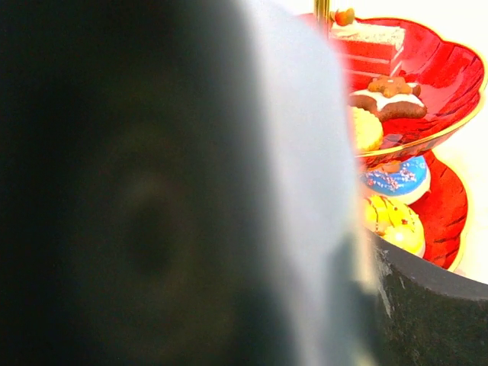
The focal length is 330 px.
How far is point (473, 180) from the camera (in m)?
0.325
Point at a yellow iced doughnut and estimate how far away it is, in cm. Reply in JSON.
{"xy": [392, 220], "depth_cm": 24.8}
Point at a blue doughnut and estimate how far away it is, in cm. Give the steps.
Pixel: (399, 183)
Endpoints: (370, 188), (429, 169)
Apparent size = √((429 − 370)² + (188 − 169)²) = 62 px
Real size ≈ 5.4 cm
Depth = focal length × real size / apparent size = 330 × 5.4 / 62 = 28.7 cm
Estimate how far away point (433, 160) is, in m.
0.303
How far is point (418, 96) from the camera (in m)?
0.208
